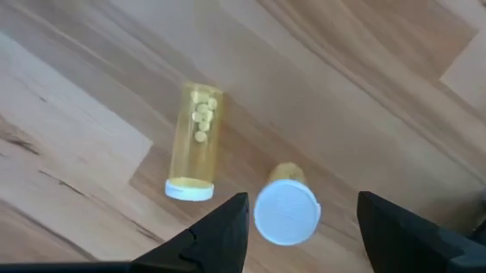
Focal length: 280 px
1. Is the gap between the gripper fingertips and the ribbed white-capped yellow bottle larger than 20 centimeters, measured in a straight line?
no
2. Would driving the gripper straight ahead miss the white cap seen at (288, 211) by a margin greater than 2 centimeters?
no
